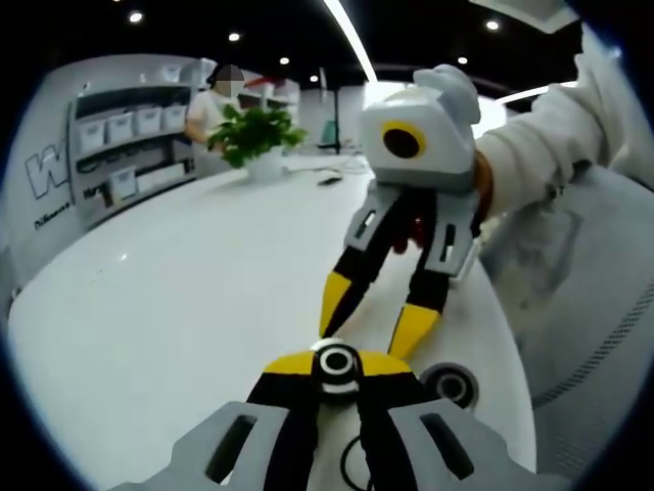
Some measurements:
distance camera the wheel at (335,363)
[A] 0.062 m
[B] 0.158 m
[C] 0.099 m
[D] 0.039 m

[C] 0.099 m

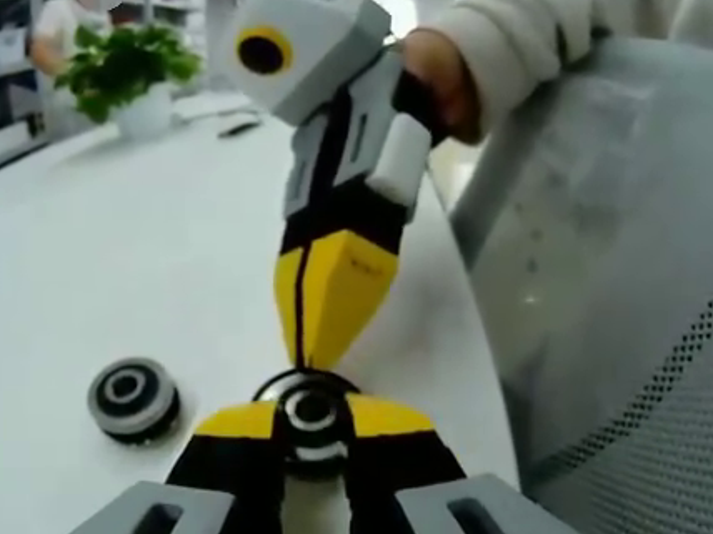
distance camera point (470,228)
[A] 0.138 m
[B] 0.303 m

[B] 0.303 m

